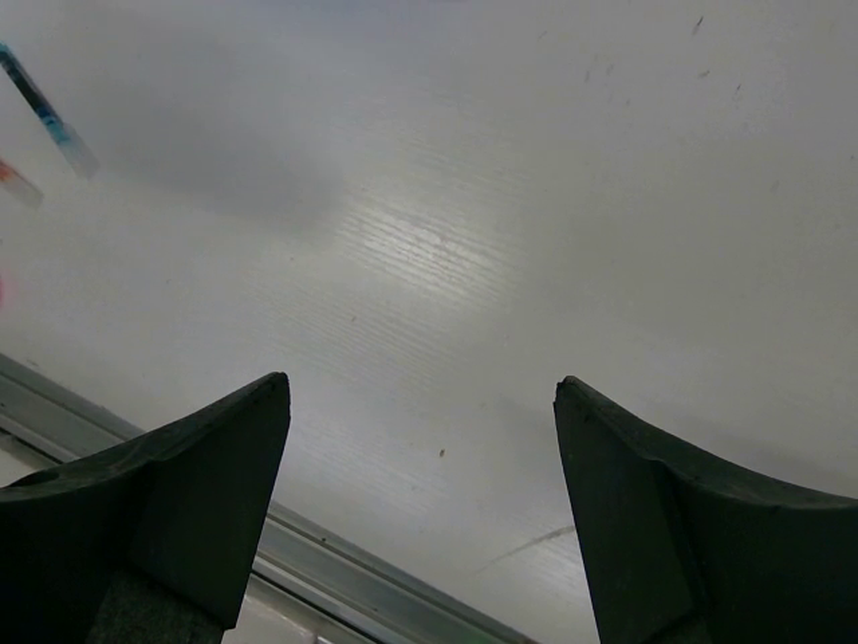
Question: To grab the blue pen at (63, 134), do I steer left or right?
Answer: Pretty sure it's left.

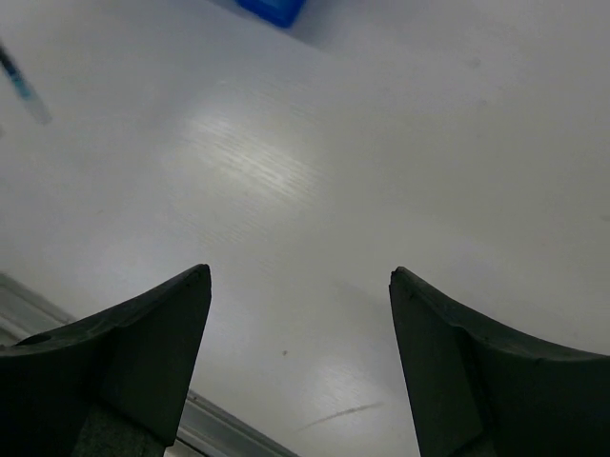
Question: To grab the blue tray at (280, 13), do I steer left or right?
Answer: Pretty sure it's left.

